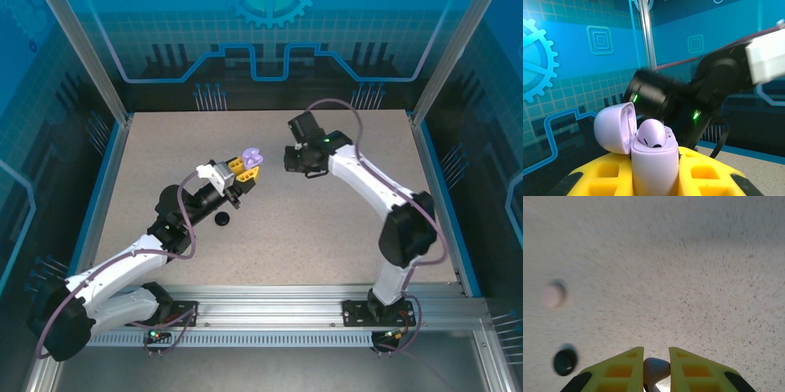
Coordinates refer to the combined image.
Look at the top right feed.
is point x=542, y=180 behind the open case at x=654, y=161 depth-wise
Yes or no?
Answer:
Yes
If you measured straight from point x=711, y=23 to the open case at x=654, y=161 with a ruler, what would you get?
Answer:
72.3 centimetres
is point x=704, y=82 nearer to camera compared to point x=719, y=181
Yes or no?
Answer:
No
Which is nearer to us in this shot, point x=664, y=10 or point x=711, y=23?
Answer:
Point x=711, y=23
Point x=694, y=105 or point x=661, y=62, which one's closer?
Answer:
Point x=694, y=105
